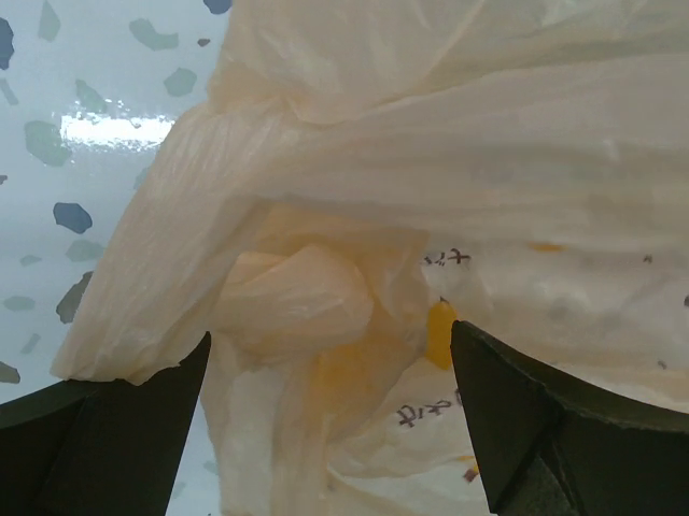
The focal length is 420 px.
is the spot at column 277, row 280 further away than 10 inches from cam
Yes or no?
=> No
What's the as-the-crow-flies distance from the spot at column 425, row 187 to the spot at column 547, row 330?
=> My estimate is 3.9 inches.
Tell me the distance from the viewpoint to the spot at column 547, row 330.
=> Looks like 8.6 inches.
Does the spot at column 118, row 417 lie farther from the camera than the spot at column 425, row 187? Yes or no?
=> No
